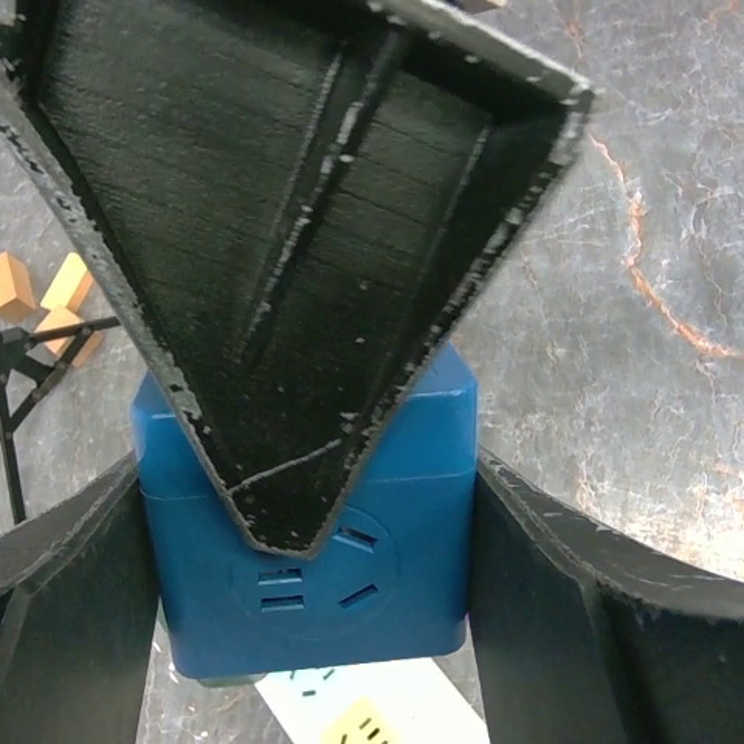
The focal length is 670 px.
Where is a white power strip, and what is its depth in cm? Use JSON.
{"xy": [309, 696], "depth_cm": 34.2}
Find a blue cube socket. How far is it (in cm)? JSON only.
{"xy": [268, 613], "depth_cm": 12.6}
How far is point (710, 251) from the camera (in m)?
0.392
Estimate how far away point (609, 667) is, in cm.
6.9
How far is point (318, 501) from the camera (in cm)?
10.6
